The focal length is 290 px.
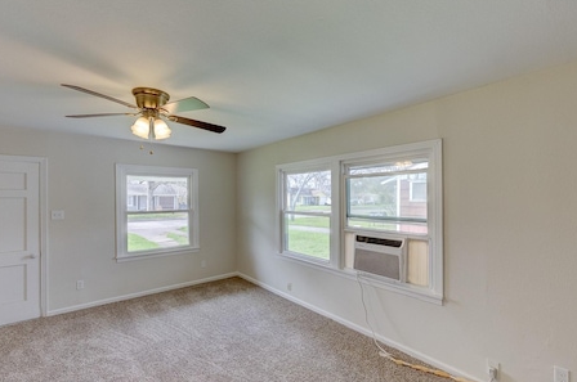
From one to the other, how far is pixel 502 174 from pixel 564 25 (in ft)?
3.28

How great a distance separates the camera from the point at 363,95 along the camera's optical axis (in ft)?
8.12

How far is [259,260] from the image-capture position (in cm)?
478

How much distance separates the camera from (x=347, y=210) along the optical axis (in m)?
3.47

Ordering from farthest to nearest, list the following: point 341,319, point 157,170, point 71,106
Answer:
point 157,170 > point 341,319 > point 71,106

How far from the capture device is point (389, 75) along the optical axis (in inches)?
81.4

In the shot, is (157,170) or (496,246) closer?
(496,246)

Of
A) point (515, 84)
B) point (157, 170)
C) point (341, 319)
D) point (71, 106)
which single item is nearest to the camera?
point (515, 84)

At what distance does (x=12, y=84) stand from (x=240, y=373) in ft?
9.24

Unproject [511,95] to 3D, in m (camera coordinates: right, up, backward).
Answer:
(1.58, 0.67, -2.16)

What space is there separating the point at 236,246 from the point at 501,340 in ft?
13.3

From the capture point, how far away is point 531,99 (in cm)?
207

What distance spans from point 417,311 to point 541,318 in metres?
0.90

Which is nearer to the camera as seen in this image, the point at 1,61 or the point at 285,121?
the point at 1,61

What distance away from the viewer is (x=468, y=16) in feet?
4.65

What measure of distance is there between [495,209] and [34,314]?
16.3 feet

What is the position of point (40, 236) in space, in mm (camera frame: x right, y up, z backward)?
(-3054, -562, -3529)

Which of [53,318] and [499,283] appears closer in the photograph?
[499,283]

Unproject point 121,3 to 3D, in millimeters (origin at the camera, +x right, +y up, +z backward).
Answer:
(-709, 792, -1263)

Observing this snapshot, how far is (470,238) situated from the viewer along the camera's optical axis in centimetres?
235

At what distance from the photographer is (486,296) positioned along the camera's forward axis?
2256mm

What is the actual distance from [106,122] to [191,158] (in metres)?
1.66

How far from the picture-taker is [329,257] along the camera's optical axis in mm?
3650
